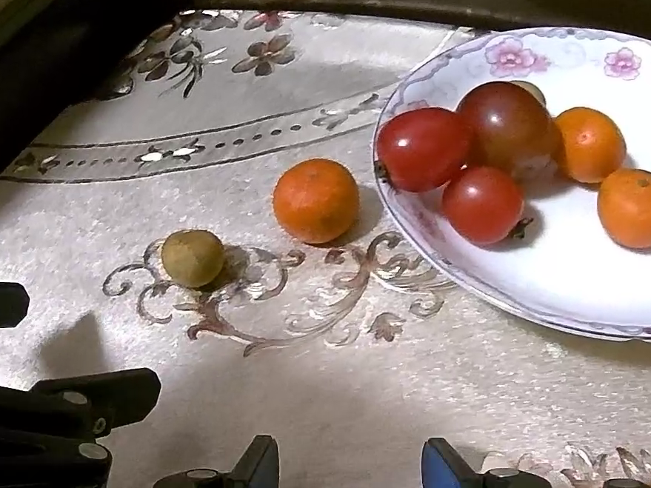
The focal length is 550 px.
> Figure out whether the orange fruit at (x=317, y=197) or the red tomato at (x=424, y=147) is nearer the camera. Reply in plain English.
Looking at the red tomato at (x=424, y=147) and the orange fruit at (x=317, y=197), the camera sits closer to the red tomato.
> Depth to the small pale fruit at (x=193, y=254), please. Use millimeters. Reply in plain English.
In this image, the depth of the small pale fruit at (x=193, y=254) is roughly 209 millimeters.
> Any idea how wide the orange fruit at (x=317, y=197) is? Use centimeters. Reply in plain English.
The width of the orange fruit at (x=317, y=197) is 3.5 centimeters.
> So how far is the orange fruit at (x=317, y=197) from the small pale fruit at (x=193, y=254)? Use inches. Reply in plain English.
A straight line from the orange fruit at (x=317, y=197) to the small pale fruit at (x=193, y=254) would be 2.1 inches long.
